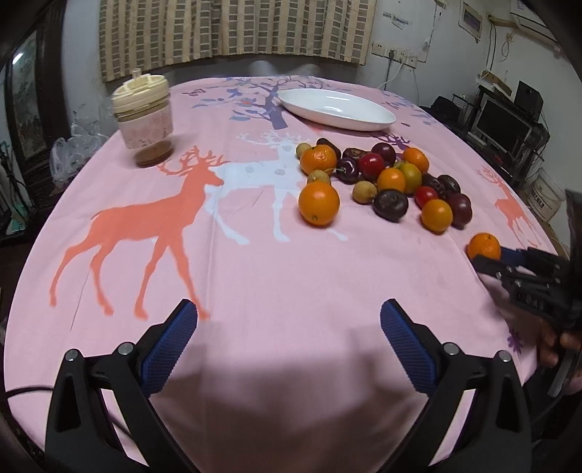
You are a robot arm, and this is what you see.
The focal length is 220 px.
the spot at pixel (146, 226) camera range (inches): 7.2
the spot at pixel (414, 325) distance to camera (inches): 3.1
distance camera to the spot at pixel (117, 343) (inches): 4.4
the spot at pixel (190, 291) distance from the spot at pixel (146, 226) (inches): 3.5
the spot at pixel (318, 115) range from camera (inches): 13.1
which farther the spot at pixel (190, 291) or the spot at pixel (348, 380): spot at pixel (190, 291)
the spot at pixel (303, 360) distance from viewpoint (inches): 4.9
